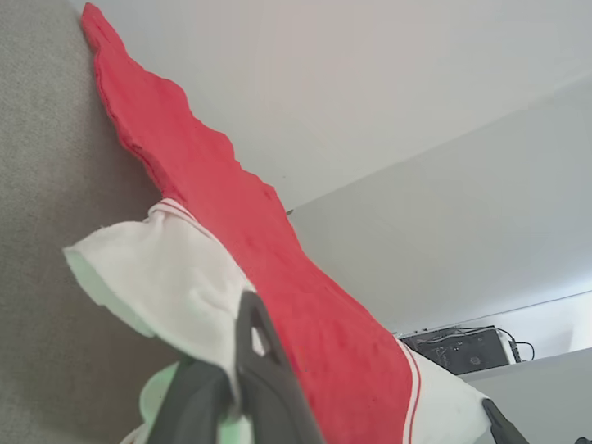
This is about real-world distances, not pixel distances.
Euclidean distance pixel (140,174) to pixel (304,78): 40.2 centimeters
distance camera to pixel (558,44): 64.3 centimeters
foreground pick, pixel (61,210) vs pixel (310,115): Pixel (61,210)
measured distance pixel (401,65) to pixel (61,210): 56.6 centimeters
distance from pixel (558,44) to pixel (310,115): 37.6 centimeters
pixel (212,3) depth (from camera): 50.8 centimeters
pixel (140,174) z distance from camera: 30.1 centimeters
